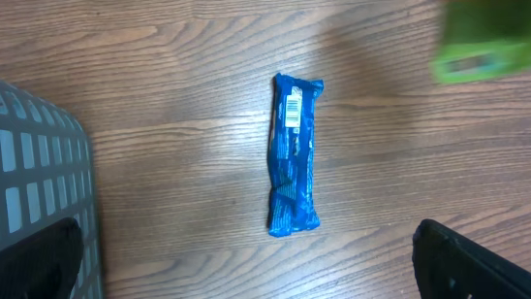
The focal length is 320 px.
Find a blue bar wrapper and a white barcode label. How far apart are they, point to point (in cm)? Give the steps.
Blue bar wrapper: pixel (293, 216), depth ≈ 36.7 cm
White barcode label: pixel (293, 99), depth ≈ 37.0 cm
Offset in the image plane ≈ 13.7 cm
Depth offset = 37.0 - 36.7 = 0.3 cm
Straight-line distance = √(offset in the image plane² + depth offset²) = √(13.7² + 0.3²) = 13.7 cm
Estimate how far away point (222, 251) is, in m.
0.38
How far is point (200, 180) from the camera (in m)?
0.39
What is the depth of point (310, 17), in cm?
40.5
